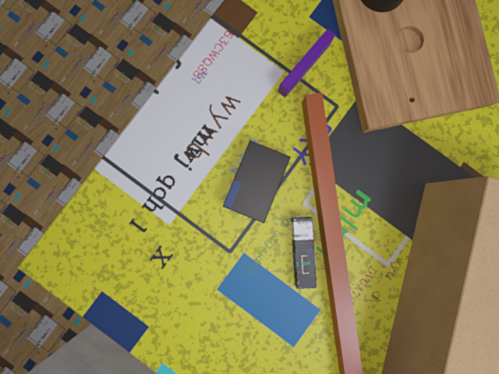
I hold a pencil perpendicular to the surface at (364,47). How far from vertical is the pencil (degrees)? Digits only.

0

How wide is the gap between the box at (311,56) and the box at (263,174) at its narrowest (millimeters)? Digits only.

52

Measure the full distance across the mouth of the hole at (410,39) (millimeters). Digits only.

25

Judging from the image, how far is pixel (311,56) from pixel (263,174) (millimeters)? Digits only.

112

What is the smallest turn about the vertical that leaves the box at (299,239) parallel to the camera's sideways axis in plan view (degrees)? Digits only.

87

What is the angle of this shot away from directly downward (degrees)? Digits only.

3

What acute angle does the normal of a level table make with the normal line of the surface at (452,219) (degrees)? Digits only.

90

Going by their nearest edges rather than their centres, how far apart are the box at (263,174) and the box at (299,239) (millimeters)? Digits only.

21

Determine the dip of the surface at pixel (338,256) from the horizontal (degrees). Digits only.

0

